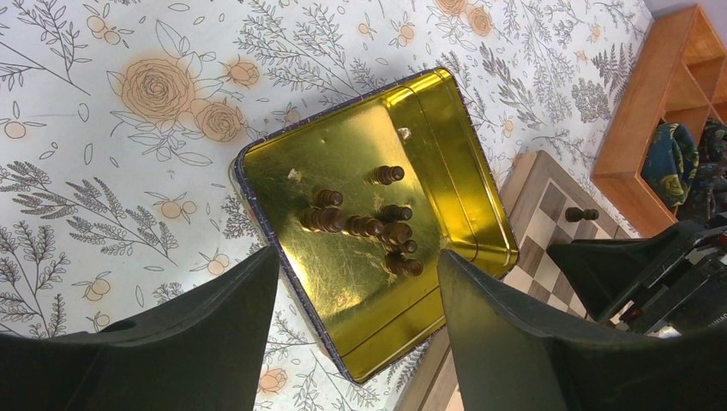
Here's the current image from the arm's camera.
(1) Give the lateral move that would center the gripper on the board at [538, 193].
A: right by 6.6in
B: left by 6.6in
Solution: A
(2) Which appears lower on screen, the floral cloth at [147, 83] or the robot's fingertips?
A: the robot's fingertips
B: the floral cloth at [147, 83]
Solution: A
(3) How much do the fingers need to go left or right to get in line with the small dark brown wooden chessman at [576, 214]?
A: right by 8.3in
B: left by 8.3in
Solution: A
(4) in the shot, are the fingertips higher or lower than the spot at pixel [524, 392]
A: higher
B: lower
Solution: A
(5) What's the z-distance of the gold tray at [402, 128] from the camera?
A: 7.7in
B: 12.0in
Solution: B
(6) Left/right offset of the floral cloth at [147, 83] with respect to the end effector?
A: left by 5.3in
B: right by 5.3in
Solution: A
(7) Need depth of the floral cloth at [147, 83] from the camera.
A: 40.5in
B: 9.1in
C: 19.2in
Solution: B
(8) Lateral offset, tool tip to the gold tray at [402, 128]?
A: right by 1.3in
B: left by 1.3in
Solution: A
